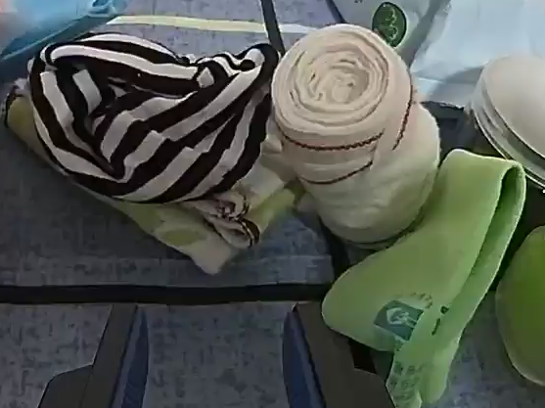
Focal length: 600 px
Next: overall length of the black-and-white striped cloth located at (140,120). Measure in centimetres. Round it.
7 centimetres
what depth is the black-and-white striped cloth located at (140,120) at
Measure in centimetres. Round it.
18 centimetres
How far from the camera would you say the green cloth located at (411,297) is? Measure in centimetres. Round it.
15 centimetres
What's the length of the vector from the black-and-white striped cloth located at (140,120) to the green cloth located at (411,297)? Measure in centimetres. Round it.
9 centimetres
